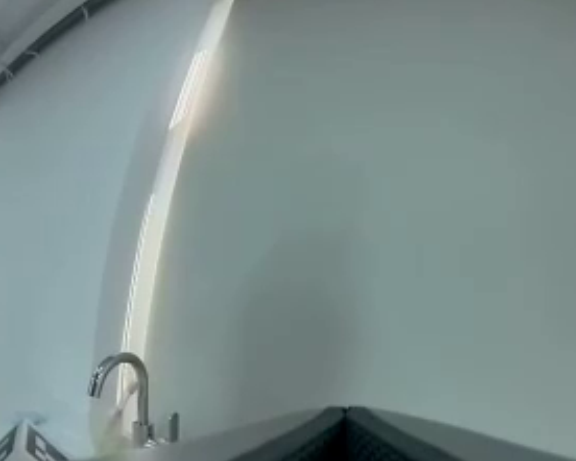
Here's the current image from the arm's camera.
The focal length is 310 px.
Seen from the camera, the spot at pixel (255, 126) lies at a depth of 102.4 centimeters.
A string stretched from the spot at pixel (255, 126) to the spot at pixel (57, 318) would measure 95.5 centimeters.
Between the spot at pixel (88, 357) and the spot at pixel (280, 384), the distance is 61.5 centimeters.
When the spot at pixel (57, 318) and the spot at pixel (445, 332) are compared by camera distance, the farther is the spot at pixel (57, 318).
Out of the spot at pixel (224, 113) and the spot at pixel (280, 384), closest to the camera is the spot at pixel (280, 384).
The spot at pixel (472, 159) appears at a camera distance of 71.9 centimeters.
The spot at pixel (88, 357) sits 87.7 centimeters from the camera.
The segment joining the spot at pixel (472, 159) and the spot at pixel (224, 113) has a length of 83.0 centimeters.
